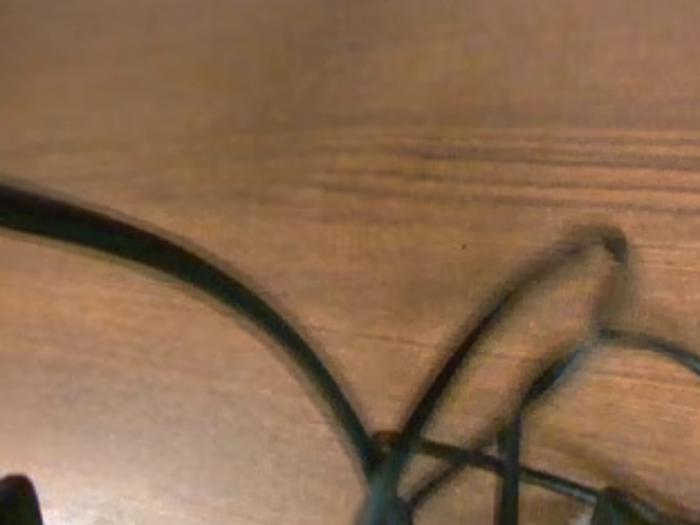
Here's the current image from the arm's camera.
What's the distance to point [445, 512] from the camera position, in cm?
30.6 centimetres.

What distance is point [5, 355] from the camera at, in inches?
17.9 inches.

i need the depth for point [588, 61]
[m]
0.334 metres.

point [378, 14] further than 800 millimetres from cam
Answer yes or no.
No.

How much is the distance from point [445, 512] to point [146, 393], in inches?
7.0 inches.

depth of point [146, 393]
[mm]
394 millimetres.

